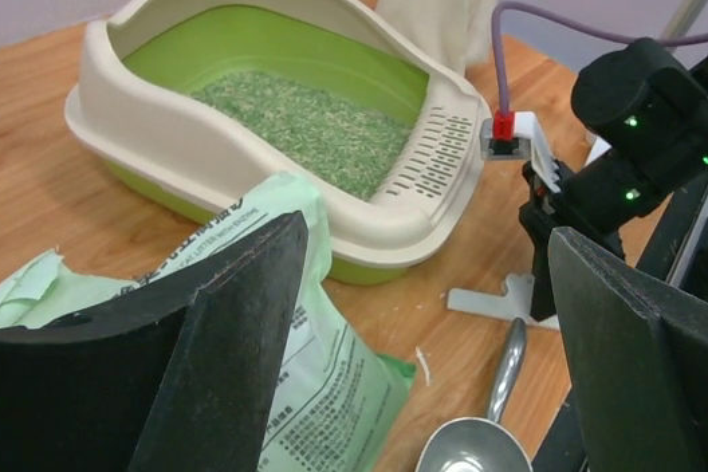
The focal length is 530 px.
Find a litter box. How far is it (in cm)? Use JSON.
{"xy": [236, 19], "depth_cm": 60.8}
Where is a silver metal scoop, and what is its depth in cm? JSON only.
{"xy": [471, 449], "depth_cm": 38.5}
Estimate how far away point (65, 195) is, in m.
0.478
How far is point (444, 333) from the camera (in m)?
0.464
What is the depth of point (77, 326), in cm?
6.9
